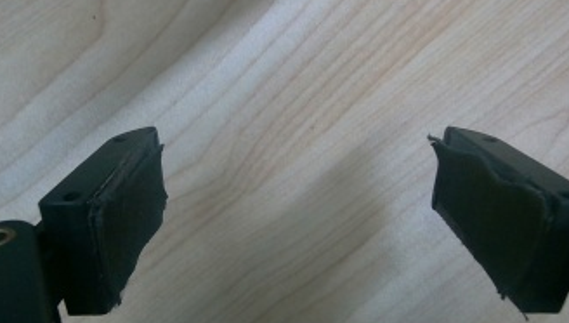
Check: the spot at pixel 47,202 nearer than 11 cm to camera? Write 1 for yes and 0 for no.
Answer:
1
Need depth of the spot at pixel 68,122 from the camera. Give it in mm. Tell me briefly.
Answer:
The spot at pixel 68,122 sits 119 mm from the camera.
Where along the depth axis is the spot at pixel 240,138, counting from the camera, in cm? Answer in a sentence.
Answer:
The distance between the lens and the spot at pixel 240,138 is 12.2 cm.
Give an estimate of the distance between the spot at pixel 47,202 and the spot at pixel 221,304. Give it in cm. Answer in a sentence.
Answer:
Measured point to point, the spot at pixel 47,202 and the spot at pixel 221,304 are 6.5 cm apart.
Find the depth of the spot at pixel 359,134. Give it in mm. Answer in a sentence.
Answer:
Relative to the camera, the spot at pixel 359,134 sits at a depth of 125 mm.
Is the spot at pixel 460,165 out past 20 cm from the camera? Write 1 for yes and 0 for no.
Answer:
0
